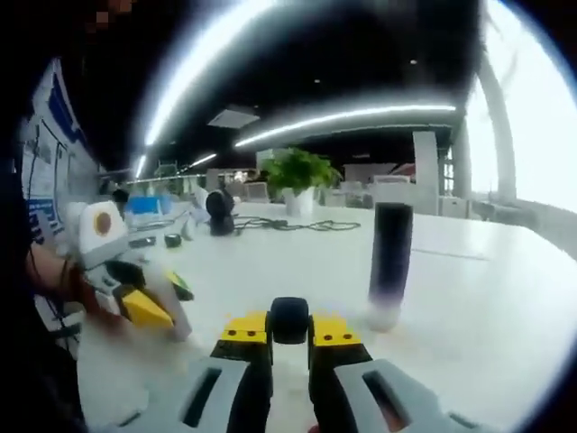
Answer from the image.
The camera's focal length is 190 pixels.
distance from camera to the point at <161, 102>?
2149 mm
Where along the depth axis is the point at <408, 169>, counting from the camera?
4337 mm
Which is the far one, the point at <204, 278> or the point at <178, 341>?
The point at <204, 278>
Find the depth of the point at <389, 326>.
154 mm
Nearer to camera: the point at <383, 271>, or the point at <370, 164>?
The point at <383, 271>
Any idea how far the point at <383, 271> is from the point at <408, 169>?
5279 mm
